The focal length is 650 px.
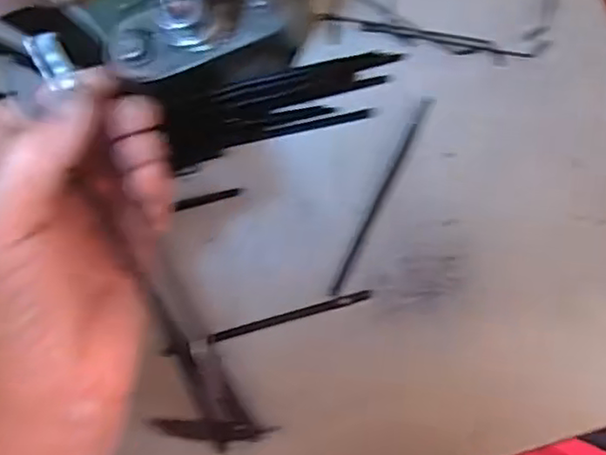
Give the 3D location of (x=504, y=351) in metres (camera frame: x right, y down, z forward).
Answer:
(0.090, 0.055, 0.286)

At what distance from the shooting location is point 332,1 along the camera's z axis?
0.303 m

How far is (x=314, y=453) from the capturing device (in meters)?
0.304

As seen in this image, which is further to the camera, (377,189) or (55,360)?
(377,189)

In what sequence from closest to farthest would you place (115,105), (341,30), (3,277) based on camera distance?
(3,277) < (115,105) < (341,30)

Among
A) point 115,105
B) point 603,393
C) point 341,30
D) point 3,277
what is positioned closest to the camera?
point 3,277

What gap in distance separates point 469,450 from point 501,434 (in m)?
0.016

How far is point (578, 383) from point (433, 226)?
0.094 metres

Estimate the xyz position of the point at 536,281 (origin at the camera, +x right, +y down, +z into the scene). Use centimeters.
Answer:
(10.6, 2.4, 28.7)

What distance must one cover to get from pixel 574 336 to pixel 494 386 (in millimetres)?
42

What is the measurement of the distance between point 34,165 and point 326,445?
6.78 inches

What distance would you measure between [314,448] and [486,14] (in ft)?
0.699

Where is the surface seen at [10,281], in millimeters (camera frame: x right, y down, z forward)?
(-92, 17, 223)

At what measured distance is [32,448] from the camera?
0.741 feet

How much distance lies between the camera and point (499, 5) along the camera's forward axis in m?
0.286

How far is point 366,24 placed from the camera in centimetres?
30.1

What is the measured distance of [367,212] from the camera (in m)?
0.298

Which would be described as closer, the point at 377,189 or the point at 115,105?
the point at 115,105

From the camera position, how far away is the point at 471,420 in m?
0.286

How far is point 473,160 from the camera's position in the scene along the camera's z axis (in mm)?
292

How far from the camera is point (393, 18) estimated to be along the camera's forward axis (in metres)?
0.298

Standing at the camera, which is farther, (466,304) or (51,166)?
(466,304)
